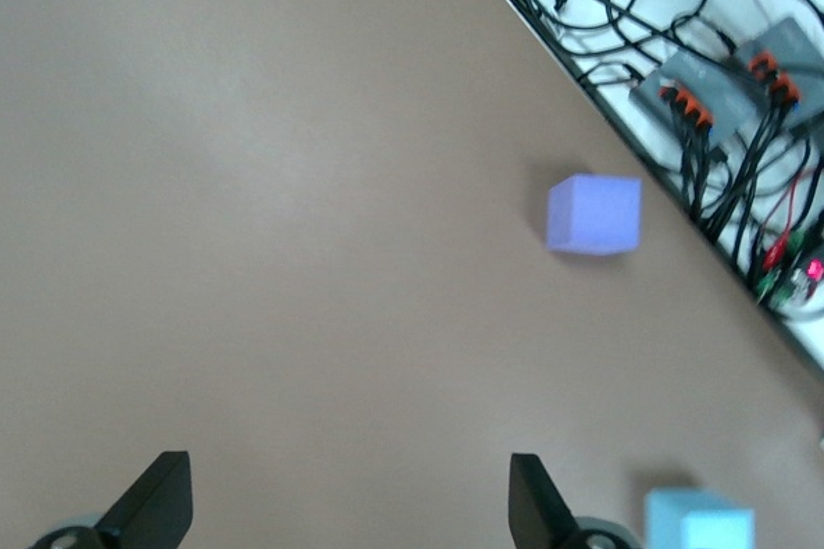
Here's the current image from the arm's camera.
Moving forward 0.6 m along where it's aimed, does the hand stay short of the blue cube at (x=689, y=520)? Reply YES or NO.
NO
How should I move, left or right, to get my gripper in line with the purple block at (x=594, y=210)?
right
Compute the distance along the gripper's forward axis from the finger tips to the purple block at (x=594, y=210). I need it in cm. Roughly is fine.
31 cm
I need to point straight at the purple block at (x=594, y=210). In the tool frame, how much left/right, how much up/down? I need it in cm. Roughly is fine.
19 cm to the right and 10 cm up
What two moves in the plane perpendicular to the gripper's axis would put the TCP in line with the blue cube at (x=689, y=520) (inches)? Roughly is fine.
11 in to the right and 7 in down
